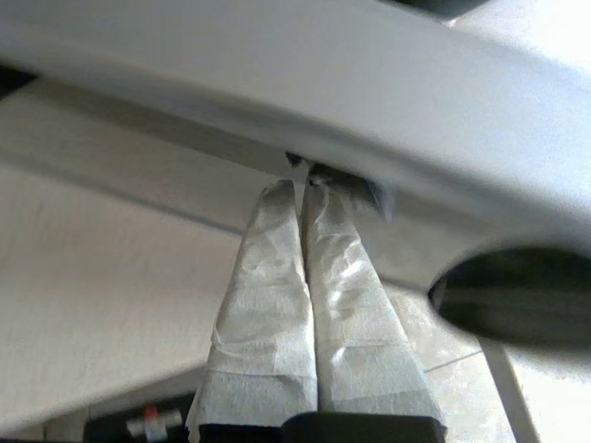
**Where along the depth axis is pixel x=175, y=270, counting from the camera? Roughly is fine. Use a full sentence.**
In this image, the depth of pixel x=175, y=270 is roughly 35 cm.

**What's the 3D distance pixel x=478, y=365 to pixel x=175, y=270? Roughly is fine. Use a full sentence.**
As the crow flies, pixel x=478, y=365 to pixel x=175, y=270 is 27 cm.

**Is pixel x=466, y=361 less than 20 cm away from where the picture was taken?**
No.

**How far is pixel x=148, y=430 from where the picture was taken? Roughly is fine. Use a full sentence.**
The depth of pixel x=148, y=430 is 34 cm.

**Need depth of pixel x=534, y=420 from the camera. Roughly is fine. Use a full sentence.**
The z-distance from the camera to pixel x=534, y=420 is 38 cm.

